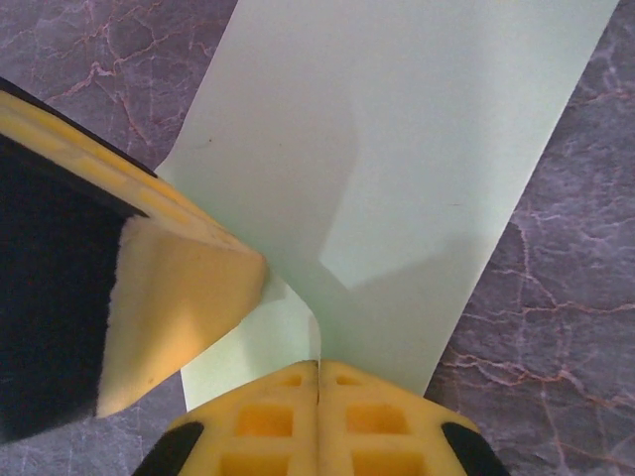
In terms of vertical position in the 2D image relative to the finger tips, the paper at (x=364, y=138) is further up.
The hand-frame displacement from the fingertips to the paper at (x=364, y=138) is 0.4in right, 2.0in up and 1.2in forward.
